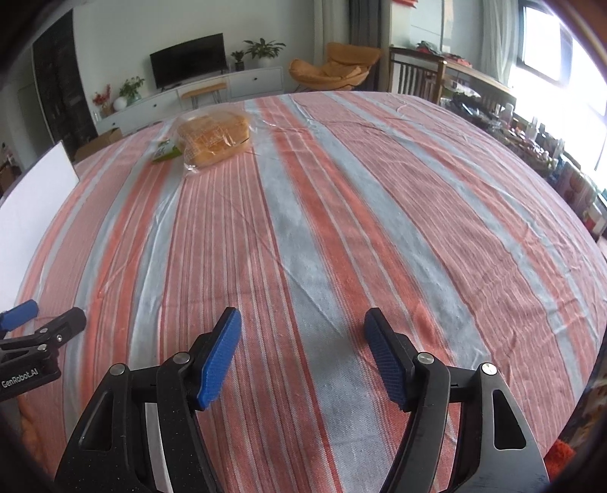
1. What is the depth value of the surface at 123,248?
about 16.9 cm
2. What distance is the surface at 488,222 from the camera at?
about 17.5 cm
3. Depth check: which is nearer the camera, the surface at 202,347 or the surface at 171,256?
the surface at 202,347
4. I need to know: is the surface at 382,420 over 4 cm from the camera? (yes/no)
yes
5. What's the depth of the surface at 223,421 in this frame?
about 9.0 cm
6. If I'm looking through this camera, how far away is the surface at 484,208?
about 18.8 cm
